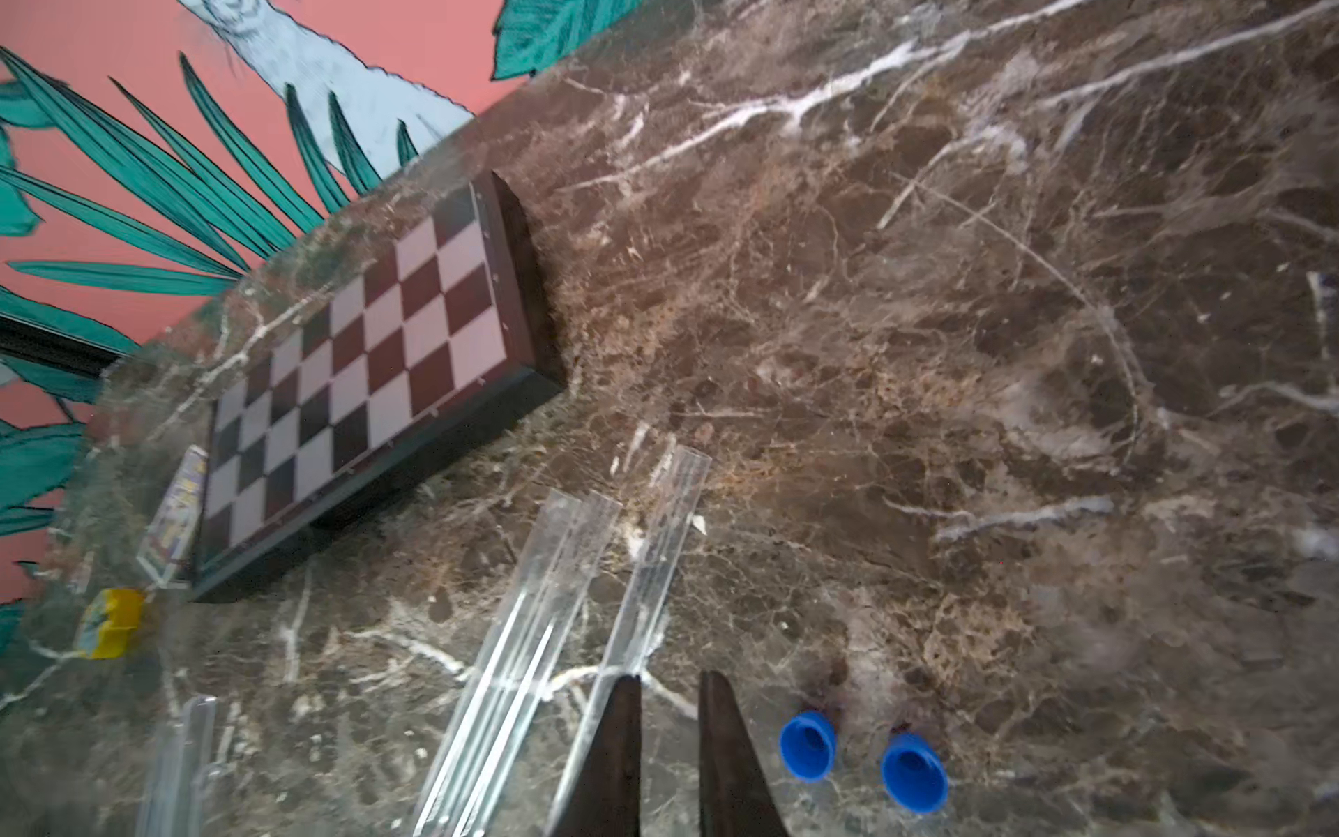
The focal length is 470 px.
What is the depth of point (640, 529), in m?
0.204
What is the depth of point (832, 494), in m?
0.174
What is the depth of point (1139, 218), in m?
0.157
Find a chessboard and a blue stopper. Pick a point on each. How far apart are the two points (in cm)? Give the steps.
Chessboard: pixel (415, 367), depth ≈ 25.7 cm
Blue stopper: pixel (806, 736), depth ≈ 14.7 cm
Difference in the image plane ≈ 21.8 cm
Depth difference = 25.7 - 14.7 = 11.0 cm
Distance = √(difference in the image plane² + depth difference²) = √(21.8² + 11.0²) = 24.4 cm
